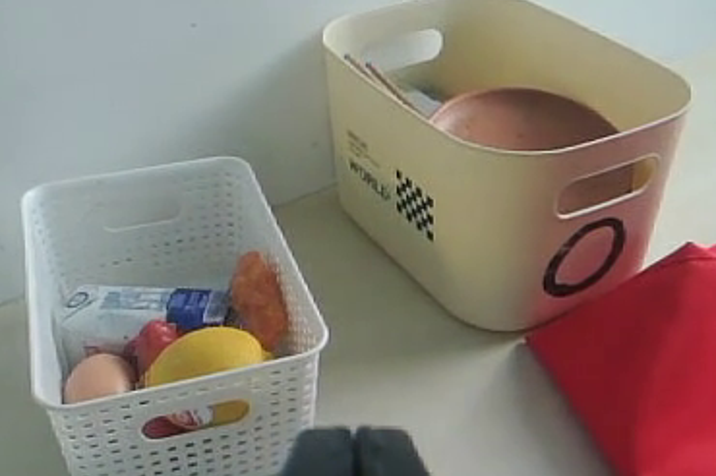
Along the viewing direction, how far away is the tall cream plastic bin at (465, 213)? 59.2 cm or so.
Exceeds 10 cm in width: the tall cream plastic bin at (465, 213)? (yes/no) yes
